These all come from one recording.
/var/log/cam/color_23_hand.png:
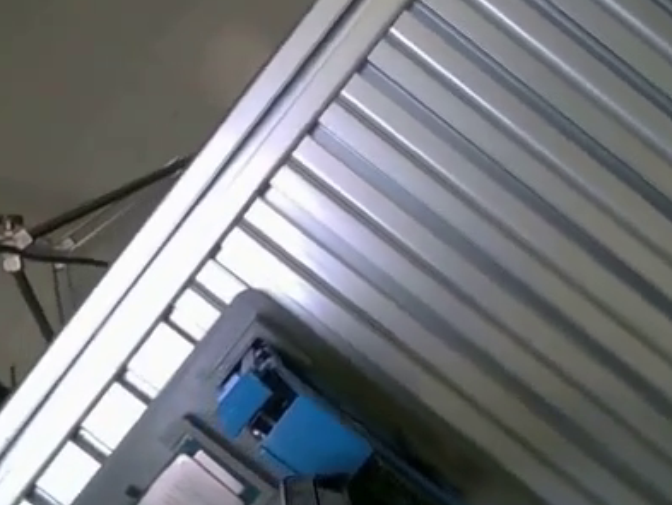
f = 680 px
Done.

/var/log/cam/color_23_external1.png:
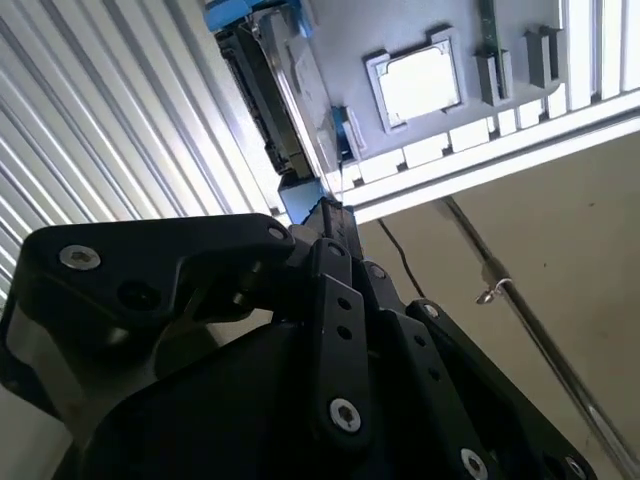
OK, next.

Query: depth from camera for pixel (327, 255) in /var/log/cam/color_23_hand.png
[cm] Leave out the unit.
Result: 34.7
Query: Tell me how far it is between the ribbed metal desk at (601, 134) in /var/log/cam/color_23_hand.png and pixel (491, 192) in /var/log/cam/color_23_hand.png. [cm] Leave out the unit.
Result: 6.3
